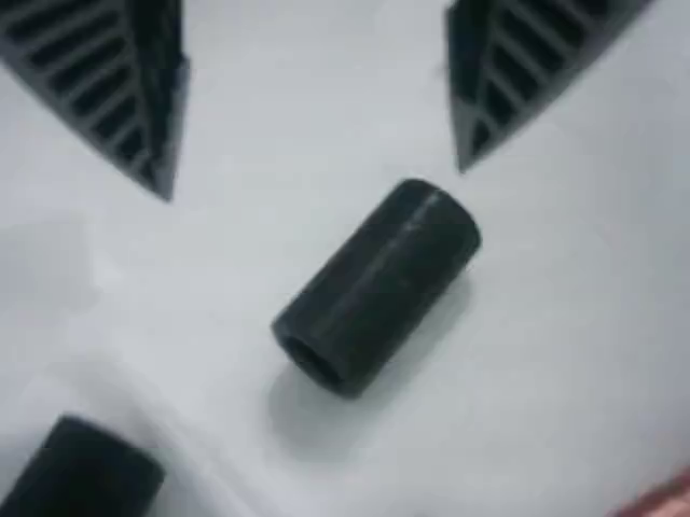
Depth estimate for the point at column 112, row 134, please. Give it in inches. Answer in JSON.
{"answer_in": 3}

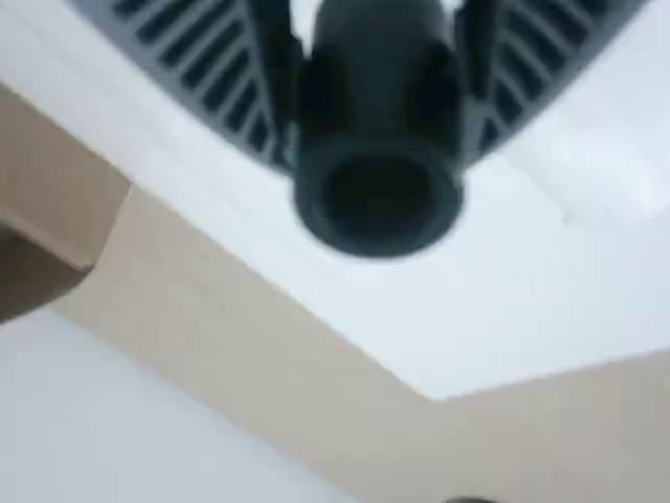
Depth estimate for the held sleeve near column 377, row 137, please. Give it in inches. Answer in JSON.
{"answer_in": 4}

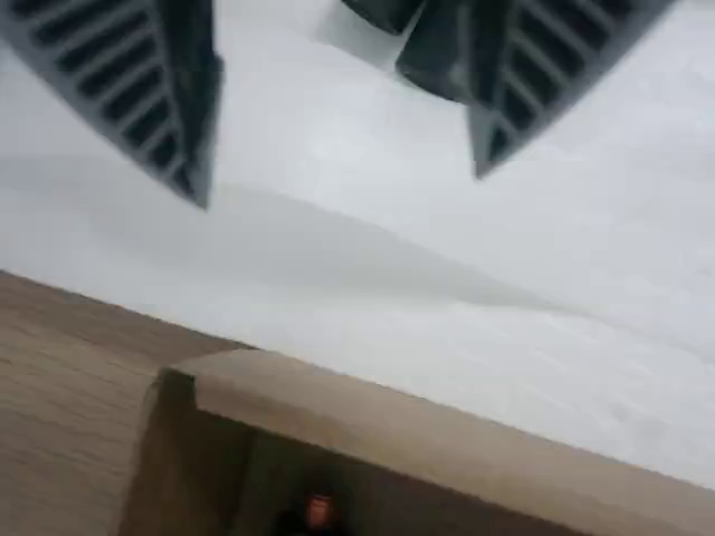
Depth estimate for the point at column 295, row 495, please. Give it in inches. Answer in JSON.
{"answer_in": 9}

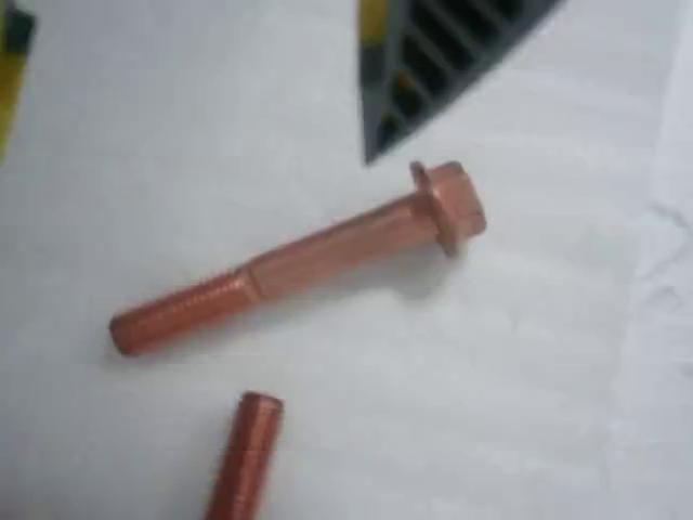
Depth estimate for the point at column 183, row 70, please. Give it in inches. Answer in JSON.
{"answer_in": 8}

